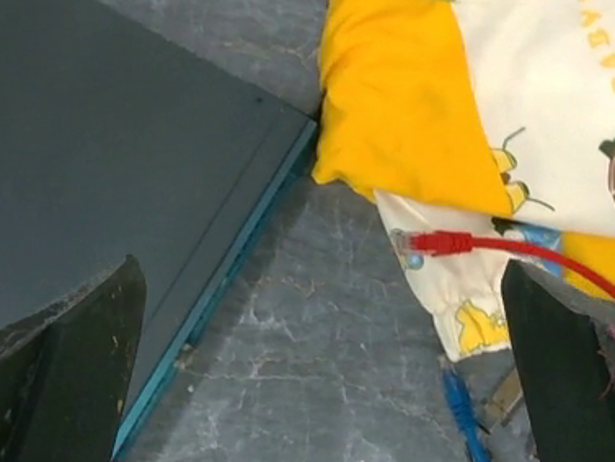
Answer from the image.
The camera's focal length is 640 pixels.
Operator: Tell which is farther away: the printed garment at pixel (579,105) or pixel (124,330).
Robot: printed garment at pixel (579,105)
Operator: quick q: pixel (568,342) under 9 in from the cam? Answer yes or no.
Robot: yes
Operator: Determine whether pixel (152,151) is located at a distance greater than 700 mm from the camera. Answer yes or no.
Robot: no
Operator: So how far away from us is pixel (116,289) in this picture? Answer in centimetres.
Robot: 13.2
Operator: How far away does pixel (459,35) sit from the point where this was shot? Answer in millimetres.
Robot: 367
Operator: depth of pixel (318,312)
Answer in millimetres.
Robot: 388
